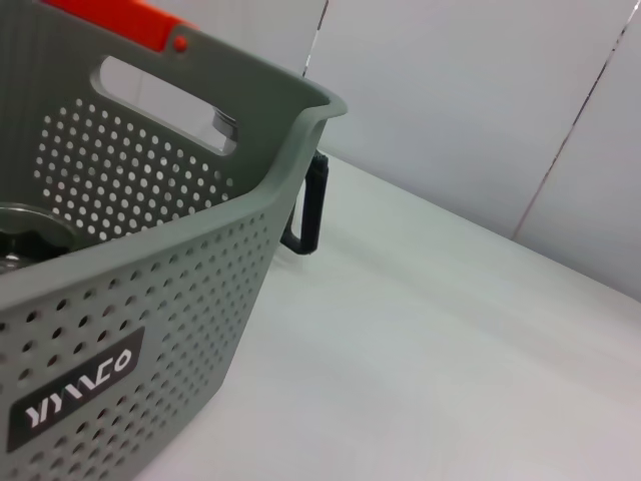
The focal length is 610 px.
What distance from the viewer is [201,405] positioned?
348mm

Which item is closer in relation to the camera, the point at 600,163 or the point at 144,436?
the point at 144,436

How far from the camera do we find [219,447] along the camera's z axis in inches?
13.37

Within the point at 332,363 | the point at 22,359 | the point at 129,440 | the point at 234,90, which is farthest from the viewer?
the point at 332,363

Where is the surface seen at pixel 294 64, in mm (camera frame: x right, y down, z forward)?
(-29, -267, 905)

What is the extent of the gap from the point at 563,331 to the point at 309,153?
460 millimetres

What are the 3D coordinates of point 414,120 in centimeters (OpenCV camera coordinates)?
(14.8, -18.4, 90.7)

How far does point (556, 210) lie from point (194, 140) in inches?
25.59

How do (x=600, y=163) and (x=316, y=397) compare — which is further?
(x=600, y=163)

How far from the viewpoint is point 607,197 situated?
849 mm

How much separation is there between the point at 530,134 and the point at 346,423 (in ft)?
1.99

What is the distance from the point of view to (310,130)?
0.877 feet

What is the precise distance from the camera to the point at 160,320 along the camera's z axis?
0.776 feet

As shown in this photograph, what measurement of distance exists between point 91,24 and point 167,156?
0.09 m

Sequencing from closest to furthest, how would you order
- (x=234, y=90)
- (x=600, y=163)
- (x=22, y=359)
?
1. (x=22, y=359)
2. (x=234, y=90)
3. (x=600, y=163)

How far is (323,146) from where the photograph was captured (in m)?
0.97

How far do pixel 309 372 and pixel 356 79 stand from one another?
599 mm

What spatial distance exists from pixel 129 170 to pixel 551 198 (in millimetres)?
659

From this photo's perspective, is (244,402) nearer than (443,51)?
Yes

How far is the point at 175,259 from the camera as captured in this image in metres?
0.22

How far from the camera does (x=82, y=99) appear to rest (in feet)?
1.32

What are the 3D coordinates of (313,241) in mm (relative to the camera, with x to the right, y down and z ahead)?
(-1, -3, 546)

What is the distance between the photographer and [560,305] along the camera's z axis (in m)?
0.72
